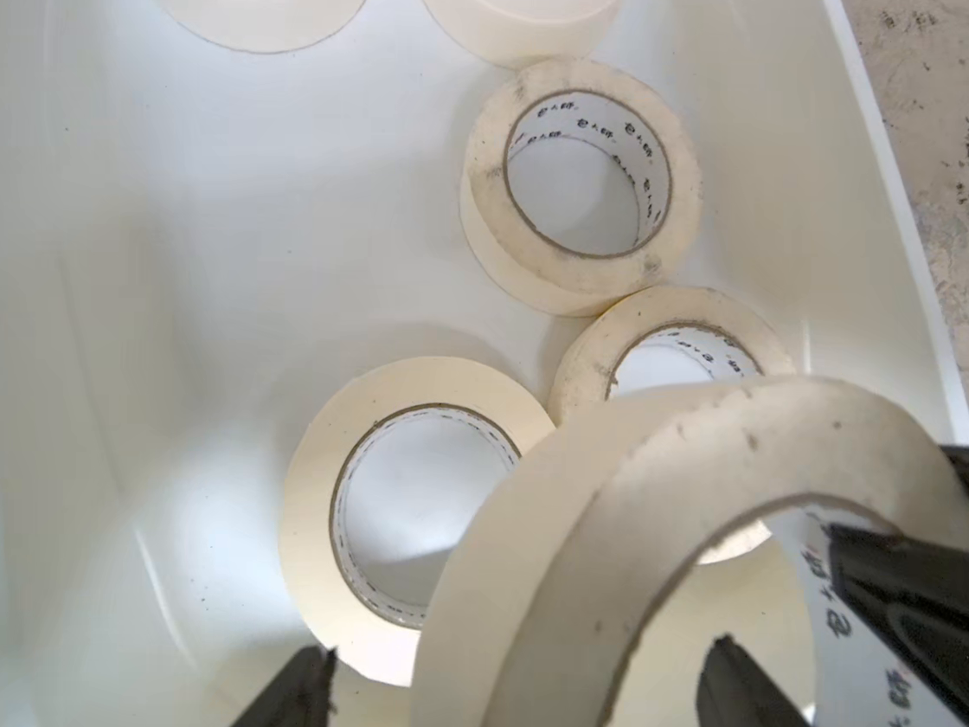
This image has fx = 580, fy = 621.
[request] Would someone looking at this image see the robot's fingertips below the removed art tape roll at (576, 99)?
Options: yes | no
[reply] yes
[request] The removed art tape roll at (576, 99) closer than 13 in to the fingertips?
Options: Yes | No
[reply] Yes
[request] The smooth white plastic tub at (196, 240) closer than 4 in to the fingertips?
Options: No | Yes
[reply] No
